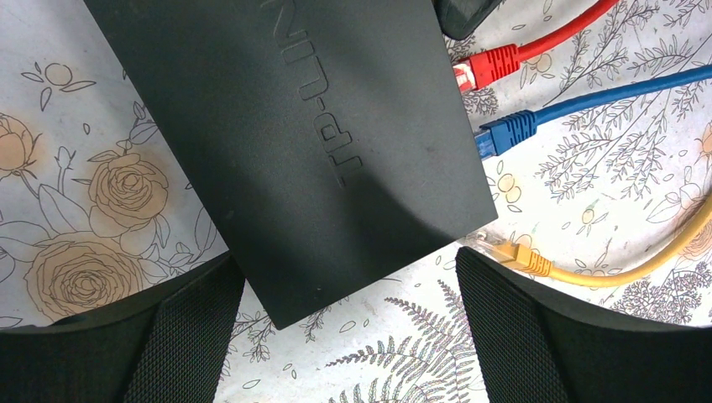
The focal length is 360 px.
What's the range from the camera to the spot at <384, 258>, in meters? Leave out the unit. 0.140
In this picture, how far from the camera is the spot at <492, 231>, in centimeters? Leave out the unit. 18.3
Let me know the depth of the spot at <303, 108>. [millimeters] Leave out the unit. 120
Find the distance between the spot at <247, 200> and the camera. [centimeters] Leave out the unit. 12.2
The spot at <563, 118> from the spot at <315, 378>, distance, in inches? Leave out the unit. 7.0
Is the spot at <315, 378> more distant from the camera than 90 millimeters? yes
